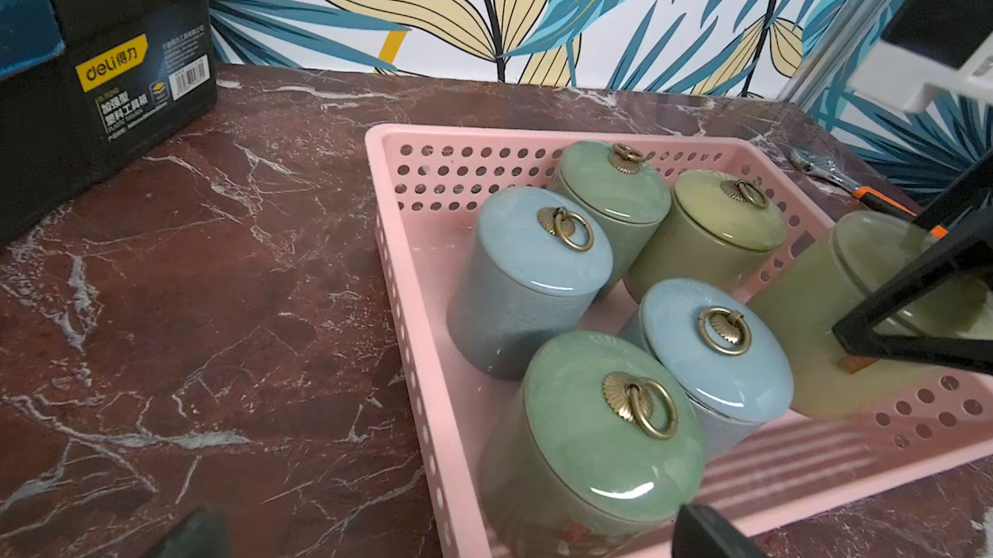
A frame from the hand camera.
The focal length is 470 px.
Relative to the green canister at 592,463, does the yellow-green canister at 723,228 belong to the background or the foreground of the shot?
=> the background
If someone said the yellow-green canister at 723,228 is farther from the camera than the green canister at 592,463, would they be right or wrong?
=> right
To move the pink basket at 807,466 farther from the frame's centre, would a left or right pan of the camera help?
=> left
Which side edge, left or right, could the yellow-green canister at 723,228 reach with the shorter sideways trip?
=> right
